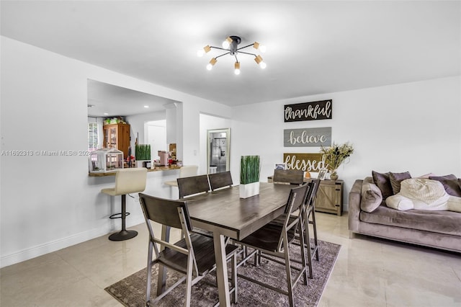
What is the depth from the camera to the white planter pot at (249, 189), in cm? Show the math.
Edge pixels: (239, 190), (259, 190)
Physical size parallel to the image plane ≈ 19.7 cm
Apparent size = 259 - 239 = 20 px
Focal length ≈ 220 px
Distance = focal length × physical size / apparent size = 220 × 19.7 / 20 = 216.7 cm
